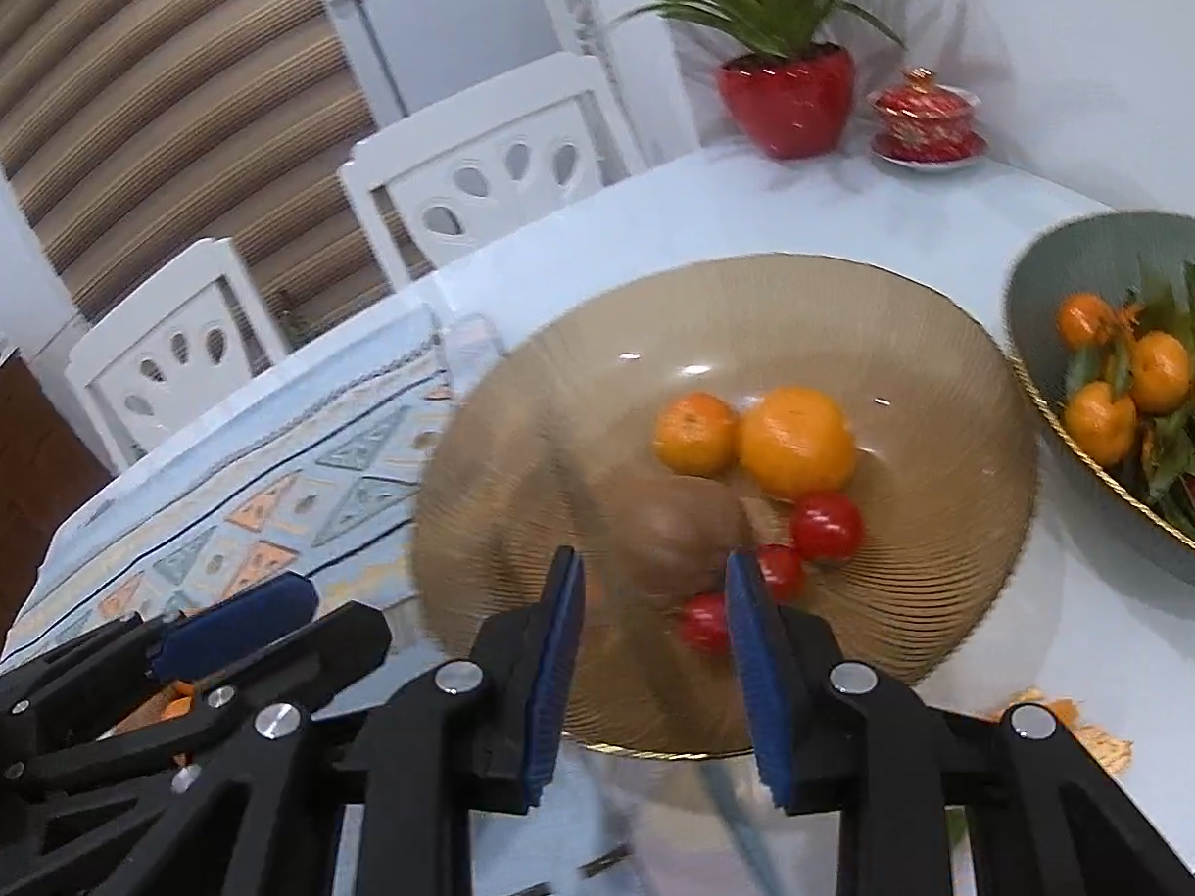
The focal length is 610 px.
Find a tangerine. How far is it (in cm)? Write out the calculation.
Position in the image: (792, 443)
Opposite edges: (739, 455), (849, 428)
Apparent size = √((849 − 739)² + (455 − 428)²) = 113 px
Real size ≈ 5.2 cm
Depth = focal length × real size ÷ apparent size = 610 × 5.2 ÷ 113 = 28.1 cm
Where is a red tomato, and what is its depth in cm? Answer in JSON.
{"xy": [705, 633], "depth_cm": 22.6}
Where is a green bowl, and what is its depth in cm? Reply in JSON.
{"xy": [1102, 253], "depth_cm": 27.2}
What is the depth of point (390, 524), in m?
0.340
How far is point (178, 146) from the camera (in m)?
1.252
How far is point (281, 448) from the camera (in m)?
0.432
